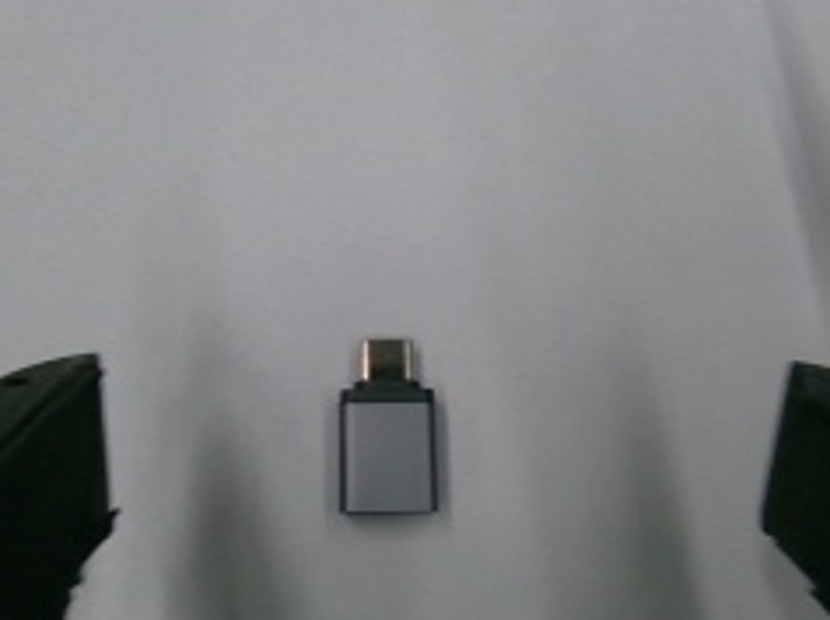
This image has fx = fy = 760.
What width must the gripper clear to close on the small adapter located at (390, 429) (mm)?
Answer:
13 mm
What is the maximum extent of the small adapter located at (390, 429) (mm)?
Answer:
26 mm
distance camera the small adapter located at (390, 429)
I need it in mm.
Answer:
113 mm
